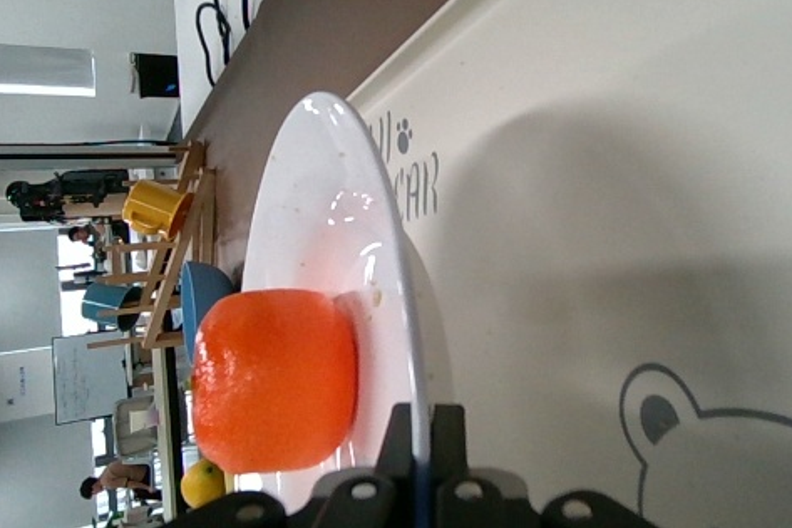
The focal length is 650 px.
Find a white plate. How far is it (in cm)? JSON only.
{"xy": [325, 232], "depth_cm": 25.8}
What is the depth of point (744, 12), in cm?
16.9
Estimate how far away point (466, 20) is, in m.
0.290
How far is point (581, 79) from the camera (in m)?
0.226
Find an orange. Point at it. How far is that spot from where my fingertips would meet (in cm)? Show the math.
Where the fingertips would meet: pixel (433, 445), depth ≈ 16.4 cm
Orange: pixel (277, 349), depth ≈ 22.3 cm
Forward = object depth − fingertip depth = 22.3 − 16.4 = 5.9 cm
Right of the fingertips ≈ -5.8 cm
Down from the fingertips ≈ -1.1 cm
Distance = √(forward² + right² + down²) = √(5.9² + (-5.8)² + (-1.1)²) = 8.3 cm
